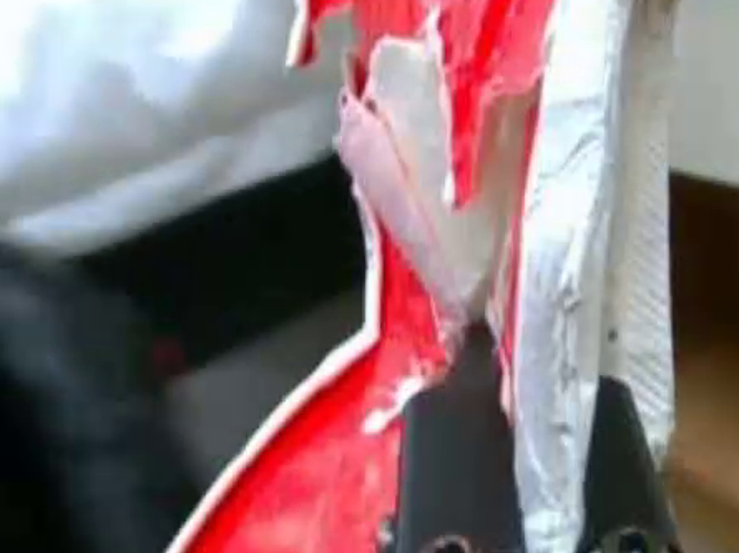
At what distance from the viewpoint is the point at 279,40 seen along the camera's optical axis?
66.2cm

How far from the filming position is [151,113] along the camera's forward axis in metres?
0.631

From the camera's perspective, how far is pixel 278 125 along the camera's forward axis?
27.17 inches

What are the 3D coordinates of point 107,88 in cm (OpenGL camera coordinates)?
(-18.7, 10.1, -60.9)

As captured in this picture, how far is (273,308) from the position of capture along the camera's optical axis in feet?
2.615

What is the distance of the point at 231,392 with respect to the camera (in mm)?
816

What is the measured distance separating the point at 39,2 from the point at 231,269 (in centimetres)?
24.2

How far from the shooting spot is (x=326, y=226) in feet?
2.617

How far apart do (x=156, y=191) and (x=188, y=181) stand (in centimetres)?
2.6

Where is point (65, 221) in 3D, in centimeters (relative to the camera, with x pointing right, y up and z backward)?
(-22.1, 3.0, -62.3)

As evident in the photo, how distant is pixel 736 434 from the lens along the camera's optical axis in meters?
0.732

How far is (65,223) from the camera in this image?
624mm

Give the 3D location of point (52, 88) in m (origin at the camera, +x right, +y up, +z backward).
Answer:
(-0.219, 0.098, -0.591)

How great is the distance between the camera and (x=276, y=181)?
745mm
